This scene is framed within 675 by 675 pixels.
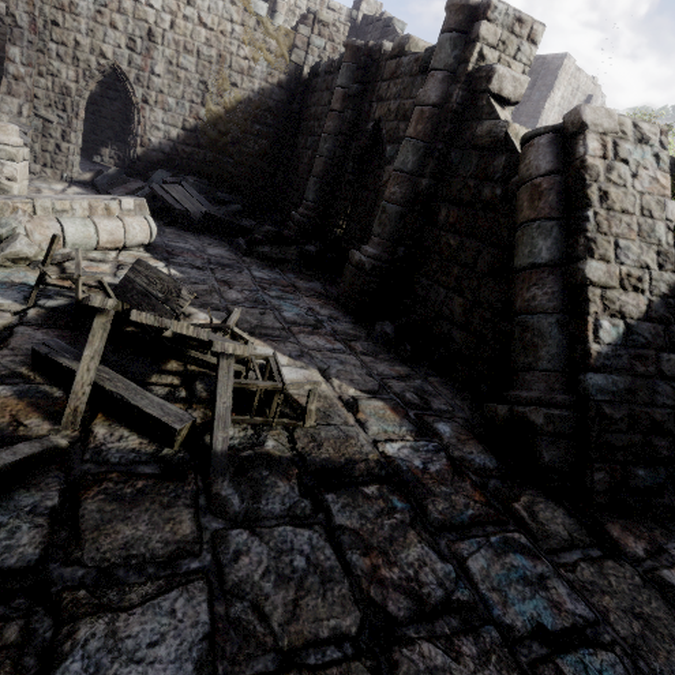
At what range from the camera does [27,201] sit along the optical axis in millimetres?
7131

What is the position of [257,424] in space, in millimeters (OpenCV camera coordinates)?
(-845, 890, 4490)

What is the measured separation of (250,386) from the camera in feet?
14.0

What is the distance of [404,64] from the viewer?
9.87 metres

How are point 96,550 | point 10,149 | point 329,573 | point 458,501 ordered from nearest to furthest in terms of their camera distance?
point 96,550 → point 329,573 → point 458,501 → point 10,149

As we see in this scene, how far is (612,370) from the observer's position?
5274 millimetres

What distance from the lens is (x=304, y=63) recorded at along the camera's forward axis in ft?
50.5

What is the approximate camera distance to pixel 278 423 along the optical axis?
4.59 metres

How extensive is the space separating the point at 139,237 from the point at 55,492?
23.1ft

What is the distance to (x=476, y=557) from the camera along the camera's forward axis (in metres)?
3.75

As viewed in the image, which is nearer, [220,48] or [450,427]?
[450,427]

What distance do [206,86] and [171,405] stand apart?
581 inches

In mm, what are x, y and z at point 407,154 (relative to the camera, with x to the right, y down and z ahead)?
(1313, -3547, 8403)

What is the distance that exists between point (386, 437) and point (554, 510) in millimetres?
1796

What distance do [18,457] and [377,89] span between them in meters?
11.2

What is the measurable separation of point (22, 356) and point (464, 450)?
4.97 metres

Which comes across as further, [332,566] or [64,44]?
[64,44]

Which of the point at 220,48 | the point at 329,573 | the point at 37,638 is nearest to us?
the point at 37,638

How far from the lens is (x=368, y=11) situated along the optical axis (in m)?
23.8

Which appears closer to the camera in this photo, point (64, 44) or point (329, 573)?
point (329, 573)

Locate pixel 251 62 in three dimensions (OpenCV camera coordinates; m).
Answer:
(-3.11, -9.89, 14.99)

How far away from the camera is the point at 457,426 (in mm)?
5857

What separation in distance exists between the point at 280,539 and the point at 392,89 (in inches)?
406
